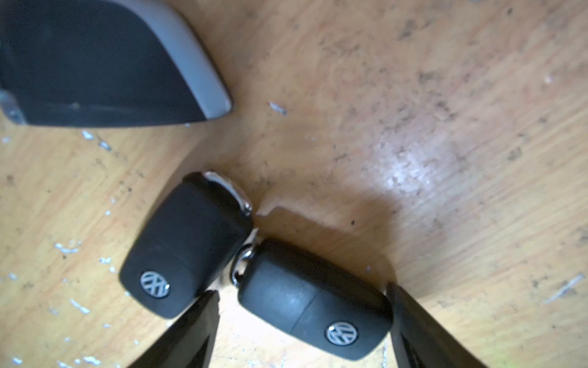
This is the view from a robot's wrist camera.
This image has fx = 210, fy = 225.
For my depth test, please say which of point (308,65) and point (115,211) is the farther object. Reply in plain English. I'd go with point (115,211).
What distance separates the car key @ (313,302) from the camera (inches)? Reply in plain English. It's roughly 3.1 inches from the lens.
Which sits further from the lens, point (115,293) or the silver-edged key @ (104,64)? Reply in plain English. Point (115,293) is further away.
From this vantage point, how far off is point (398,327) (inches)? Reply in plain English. 3.4 inches, roughly.
